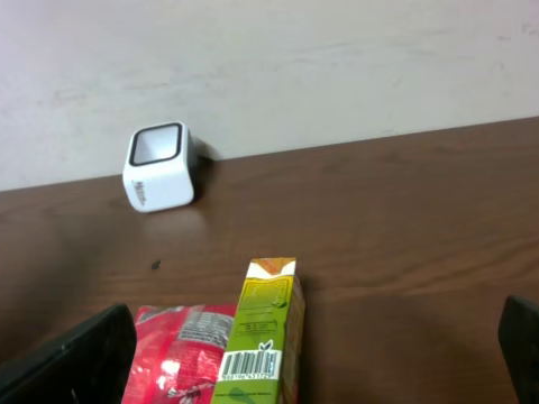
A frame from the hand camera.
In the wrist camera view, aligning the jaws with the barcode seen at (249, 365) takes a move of 1 inch left and 4 inches down.
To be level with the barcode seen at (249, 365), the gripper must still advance 3 inches.
